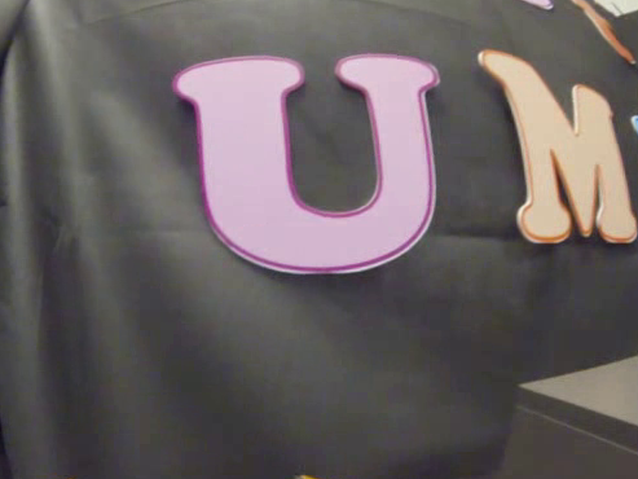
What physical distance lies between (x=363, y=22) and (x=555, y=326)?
503 millimetres

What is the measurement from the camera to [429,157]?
1.560 ft

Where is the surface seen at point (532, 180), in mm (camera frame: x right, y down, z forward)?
(280, -97, 494)

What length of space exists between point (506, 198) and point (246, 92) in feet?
1.095

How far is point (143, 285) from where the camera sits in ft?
1.356

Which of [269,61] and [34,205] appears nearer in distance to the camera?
[34,205]

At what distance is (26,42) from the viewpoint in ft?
1.180

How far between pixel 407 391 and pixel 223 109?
418 mm

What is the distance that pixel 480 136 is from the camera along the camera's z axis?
49.3 cm

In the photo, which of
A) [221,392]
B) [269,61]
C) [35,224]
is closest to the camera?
[35,224]

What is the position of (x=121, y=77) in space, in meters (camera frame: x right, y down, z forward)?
(-0.215, -0.236, 0.439)

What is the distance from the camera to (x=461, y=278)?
18.78 inches

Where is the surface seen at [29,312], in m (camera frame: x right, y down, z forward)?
(-0.245, 0.065, 0.295)

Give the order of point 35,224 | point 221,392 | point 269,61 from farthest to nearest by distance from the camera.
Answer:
point 269,61 → point 221,392 → point 35,224

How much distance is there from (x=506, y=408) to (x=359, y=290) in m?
0.275

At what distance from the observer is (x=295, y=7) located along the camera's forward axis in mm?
479

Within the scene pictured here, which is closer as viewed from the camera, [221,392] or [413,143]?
[221,392]

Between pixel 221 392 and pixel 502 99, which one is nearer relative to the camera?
pixel 221 392

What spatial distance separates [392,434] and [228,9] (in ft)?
2.052

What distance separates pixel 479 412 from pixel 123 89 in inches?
24.33

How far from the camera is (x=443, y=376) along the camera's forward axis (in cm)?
46.6

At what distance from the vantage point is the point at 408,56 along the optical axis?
1.604 feet

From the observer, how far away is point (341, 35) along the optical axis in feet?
1.577
